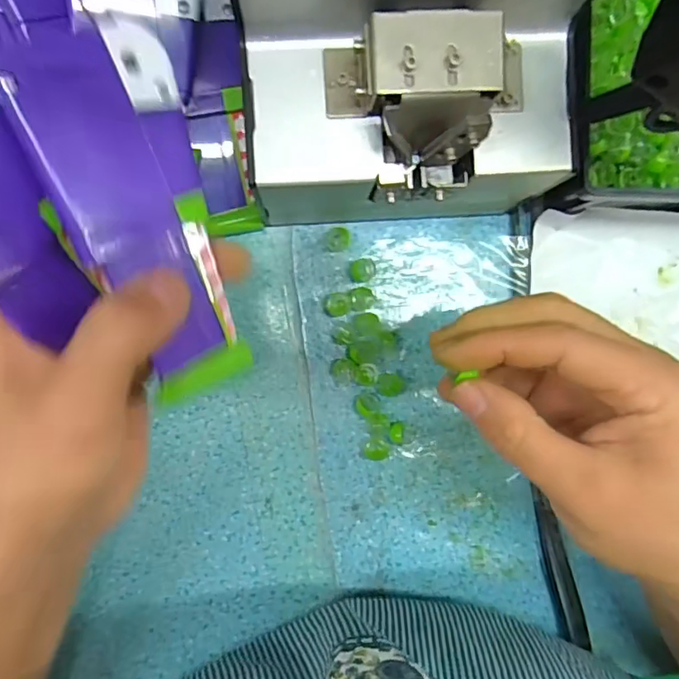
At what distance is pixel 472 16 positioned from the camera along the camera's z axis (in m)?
0.171

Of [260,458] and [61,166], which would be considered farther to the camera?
[260,458]

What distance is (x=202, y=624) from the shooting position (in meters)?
0.278

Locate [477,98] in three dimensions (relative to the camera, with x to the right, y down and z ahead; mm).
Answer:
(47, -82, 178)

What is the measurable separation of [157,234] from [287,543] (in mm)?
181

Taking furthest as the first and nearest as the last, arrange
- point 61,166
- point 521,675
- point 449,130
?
point 521,675 > point 449,130 > point 61,166

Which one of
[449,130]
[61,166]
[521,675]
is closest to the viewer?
[61,166]

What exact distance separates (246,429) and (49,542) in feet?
0.392

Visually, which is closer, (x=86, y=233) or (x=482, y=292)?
(x=86, y=233)

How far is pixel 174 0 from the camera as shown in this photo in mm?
221

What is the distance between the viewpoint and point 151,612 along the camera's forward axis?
27.6 cm

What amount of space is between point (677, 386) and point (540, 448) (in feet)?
0.158

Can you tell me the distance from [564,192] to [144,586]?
11.53 inches

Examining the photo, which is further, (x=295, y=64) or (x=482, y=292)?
(x=482, y=292)

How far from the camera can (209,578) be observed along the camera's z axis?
277mm

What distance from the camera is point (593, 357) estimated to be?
17.5cm

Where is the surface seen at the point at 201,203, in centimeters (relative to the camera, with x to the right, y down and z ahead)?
(-4.8, -4.7, 18.3)

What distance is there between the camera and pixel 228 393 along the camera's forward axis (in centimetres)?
27.5

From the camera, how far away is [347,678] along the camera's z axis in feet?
0.587

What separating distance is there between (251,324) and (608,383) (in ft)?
0.555

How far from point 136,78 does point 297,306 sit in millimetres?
134

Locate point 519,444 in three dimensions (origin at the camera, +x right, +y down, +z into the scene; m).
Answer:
(0.064, 0.037, 0.186)

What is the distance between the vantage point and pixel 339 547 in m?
0.278
